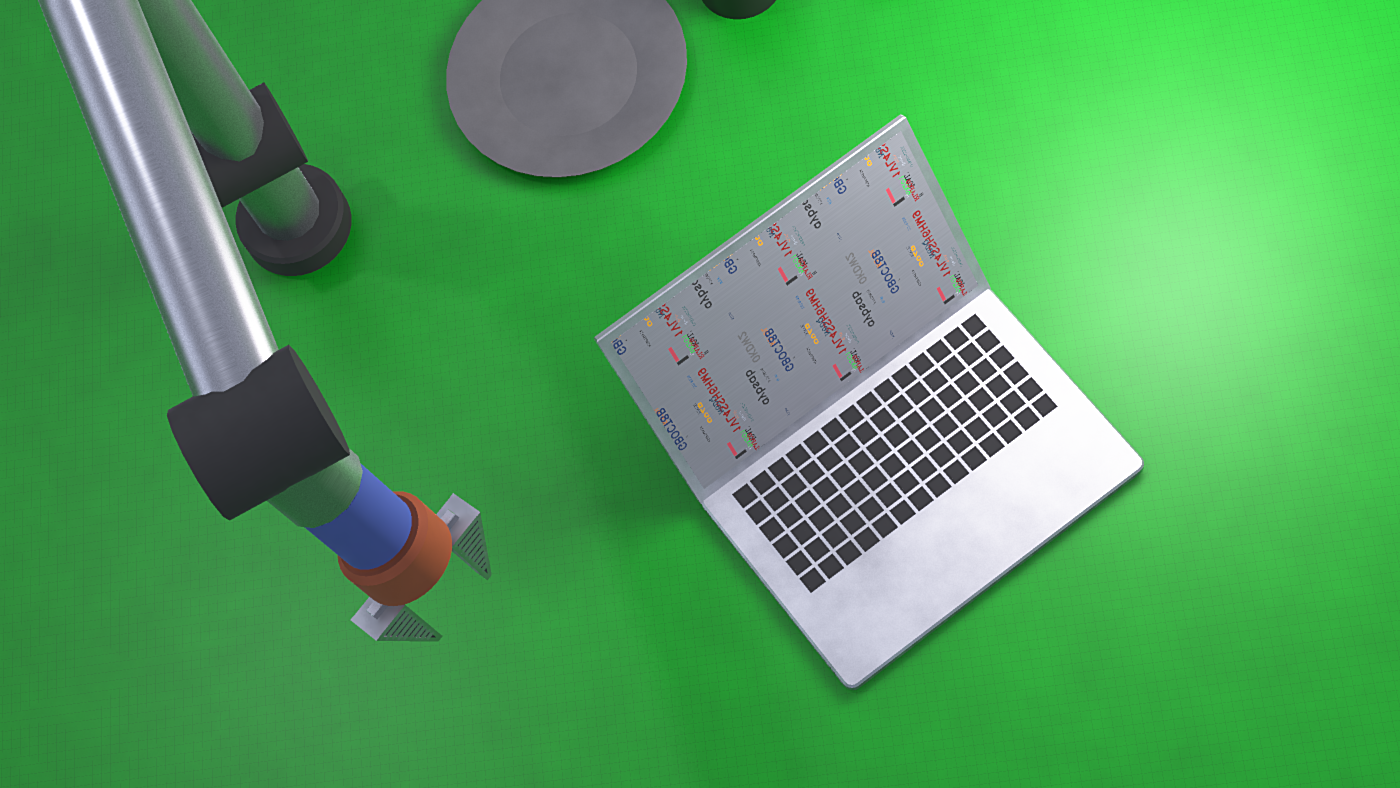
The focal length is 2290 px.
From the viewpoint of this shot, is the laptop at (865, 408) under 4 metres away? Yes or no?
yes

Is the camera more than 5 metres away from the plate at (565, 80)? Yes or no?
no

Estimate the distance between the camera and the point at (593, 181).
2.1 metres

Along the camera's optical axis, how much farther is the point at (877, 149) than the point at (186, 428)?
0.5 metres

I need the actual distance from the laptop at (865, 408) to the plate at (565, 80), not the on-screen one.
0.4 metres

